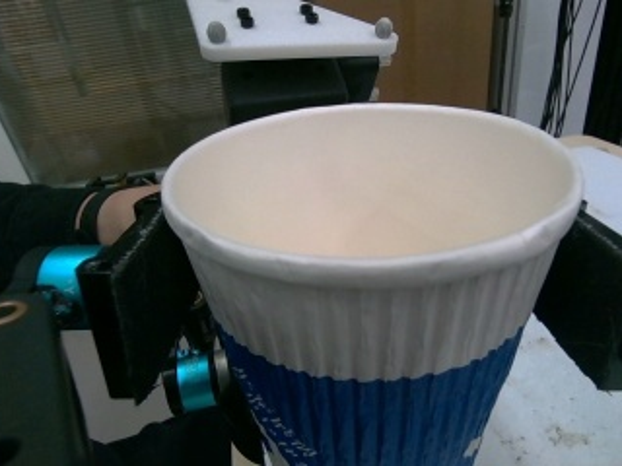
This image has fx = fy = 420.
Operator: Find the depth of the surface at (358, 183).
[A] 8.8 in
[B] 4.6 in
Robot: [B] 4.6 in
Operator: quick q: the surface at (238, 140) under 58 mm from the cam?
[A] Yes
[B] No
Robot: [B] No
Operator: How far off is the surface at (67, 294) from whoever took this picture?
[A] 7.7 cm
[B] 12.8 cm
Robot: [A] 7.7 cm
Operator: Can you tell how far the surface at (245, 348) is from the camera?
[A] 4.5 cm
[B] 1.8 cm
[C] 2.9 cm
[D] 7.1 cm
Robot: [D] 7.1 cm
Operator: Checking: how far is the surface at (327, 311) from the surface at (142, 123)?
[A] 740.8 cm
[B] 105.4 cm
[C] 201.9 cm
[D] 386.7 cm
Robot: [C] 201.9 cm
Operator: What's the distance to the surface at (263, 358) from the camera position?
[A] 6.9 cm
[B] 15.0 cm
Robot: [A] 6.9 cm
